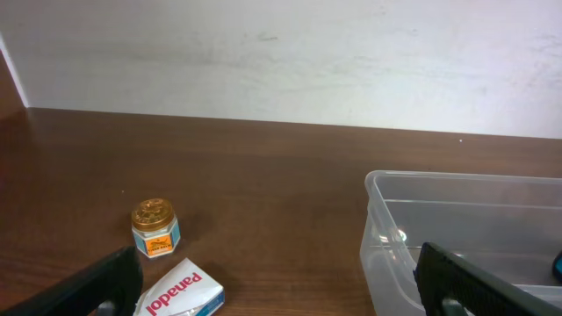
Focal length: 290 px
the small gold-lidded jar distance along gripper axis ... 0.153 meters
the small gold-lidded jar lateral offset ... left by 0.125 meters
